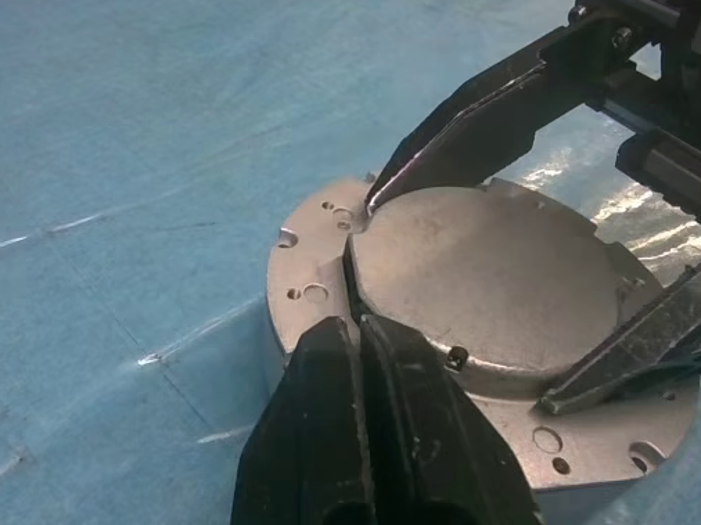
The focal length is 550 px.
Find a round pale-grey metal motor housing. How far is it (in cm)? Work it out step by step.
Location: (503, 274)
Endpoints: (286, 222), (684, 434)
Size in pixels = sqrt((684 - 286)**2 + (434 - 222)**2) = 451 px
Physical size ~ 8.9 cm
Depth = focal length * physical size / size in pixels = 550 * 8.9 / 451 = 10.9 cm
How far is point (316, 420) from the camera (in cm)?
6.5
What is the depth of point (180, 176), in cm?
19.3
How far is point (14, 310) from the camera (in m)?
0.148
